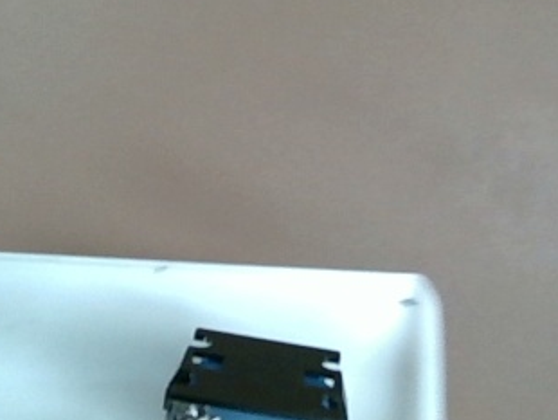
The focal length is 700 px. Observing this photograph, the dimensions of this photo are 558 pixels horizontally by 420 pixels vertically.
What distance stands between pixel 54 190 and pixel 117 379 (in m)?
0.253

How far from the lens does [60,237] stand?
1.609 feet

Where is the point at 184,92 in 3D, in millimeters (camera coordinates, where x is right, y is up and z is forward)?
(-65, 80, 484)

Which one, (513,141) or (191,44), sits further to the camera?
(191,44)

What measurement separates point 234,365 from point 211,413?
16 millimetres

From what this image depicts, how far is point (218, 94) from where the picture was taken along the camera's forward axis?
481 mm

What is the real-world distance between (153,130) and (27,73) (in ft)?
0.334

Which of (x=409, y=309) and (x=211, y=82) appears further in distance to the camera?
(x=211, y=82)

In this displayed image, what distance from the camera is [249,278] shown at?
0.255 meters

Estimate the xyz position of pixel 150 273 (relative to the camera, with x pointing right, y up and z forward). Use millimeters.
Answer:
(-48, -24, 262)

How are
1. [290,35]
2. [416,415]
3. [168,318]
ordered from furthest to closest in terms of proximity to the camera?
[290,35]
[168,318]
[416,415]

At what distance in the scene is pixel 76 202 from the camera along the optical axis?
0.490 m

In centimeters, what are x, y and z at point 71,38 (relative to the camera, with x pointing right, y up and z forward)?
(-14.6, 12.0, 49.7)

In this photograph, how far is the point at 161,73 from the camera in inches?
19.16

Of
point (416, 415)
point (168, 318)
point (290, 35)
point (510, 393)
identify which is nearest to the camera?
point (416, 415)

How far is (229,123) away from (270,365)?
1.125 ft

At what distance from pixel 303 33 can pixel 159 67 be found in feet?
0.335

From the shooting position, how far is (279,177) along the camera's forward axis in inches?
18.59

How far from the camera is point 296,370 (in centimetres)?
14.8

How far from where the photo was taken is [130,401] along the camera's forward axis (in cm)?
27.3

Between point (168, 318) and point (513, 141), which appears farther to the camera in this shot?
point (513, 141)

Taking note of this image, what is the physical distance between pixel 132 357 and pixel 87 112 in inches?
10.52

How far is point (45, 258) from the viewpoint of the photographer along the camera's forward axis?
268mm
